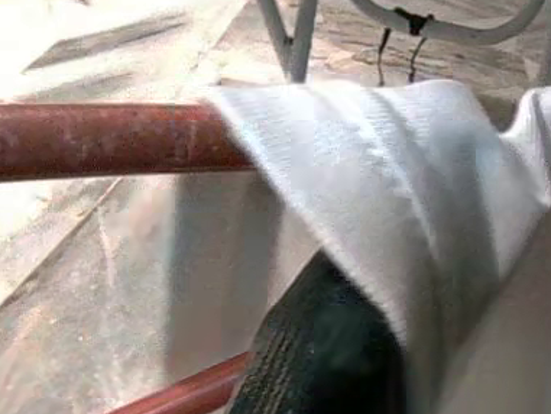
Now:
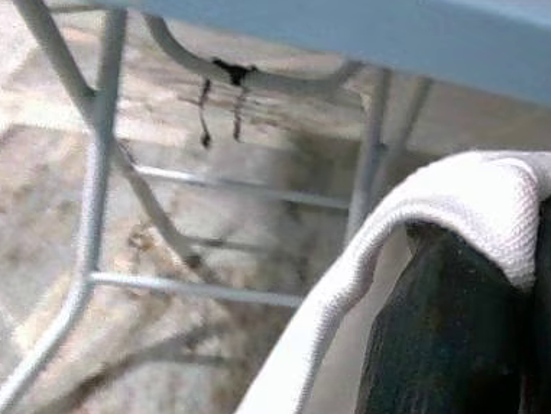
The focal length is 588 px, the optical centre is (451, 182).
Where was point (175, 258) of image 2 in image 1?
hidden
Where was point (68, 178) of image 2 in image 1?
hidden
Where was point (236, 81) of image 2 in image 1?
[415, 30]
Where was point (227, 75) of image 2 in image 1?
[407, 25]
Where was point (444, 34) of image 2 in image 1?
out of view
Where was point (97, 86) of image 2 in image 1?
[294, 31]
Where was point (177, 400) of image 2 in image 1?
hidden
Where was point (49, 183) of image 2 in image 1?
hidden
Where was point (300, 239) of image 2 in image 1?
hidden
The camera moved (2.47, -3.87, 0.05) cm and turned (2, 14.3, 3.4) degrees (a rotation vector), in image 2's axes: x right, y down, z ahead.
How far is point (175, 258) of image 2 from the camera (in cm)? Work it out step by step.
Match in image 1: hidden, so can't triangulate
Depth by eye ≈ 102.0 cm
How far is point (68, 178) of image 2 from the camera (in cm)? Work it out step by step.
Match in image 1: hidden, so can't triangulate
Depth by eye ≈ 109.5 cm
